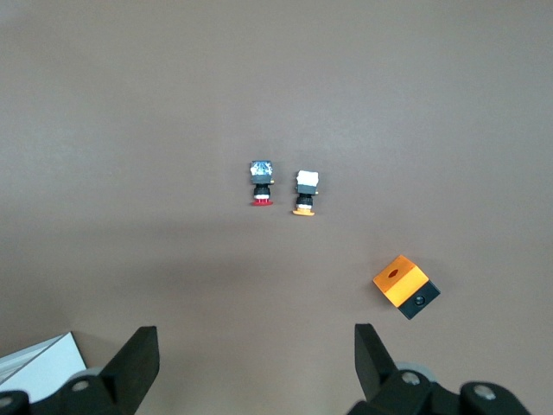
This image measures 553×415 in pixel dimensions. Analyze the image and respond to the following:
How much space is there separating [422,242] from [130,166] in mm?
554

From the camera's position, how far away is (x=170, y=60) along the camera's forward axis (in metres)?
0.586

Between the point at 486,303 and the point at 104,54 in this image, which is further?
the point at 486,303

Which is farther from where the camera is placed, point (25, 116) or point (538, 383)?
point (538, 383)

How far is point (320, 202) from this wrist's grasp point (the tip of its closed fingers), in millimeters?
461

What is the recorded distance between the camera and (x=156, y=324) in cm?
64.0

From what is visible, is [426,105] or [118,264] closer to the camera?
[426,105]

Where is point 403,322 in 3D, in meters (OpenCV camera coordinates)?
(0.239, 0.216, 0.635)

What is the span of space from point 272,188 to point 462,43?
1.369ft

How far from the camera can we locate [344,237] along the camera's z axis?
0.617 metres

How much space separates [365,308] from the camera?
0.632 metres

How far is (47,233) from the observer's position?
623mm

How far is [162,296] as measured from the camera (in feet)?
2.079

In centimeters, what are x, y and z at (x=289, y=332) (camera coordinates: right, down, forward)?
(2.0, 23.7, 63.9)

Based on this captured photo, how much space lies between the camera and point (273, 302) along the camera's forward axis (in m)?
0.633

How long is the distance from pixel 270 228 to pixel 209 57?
1.056ft

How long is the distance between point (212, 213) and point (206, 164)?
0.089 meters

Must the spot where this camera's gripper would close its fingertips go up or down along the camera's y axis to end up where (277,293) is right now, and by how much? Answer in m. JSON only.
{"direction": "down", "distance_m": 0.100}

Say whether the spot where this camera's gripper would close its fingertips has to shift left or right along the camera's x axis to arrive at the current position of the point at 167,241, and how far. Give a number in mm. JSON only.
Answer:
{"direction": "left", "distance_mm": 197}

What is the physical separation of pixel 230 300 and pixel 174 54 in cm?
45.6

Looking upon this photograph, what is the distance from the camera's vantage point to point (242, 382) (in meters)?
0.652

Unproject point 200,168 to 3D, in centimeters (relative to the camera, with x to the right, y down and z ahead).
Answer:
(-14.3, -7.4, 60.7)

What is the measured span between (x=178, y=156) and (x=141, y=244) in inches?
7.00

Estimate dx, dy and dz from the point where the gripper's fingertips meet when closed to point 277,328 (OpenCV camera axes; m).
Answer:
(0.009, 0.170, 0.475)

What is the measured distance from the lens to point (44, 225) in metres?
0.621
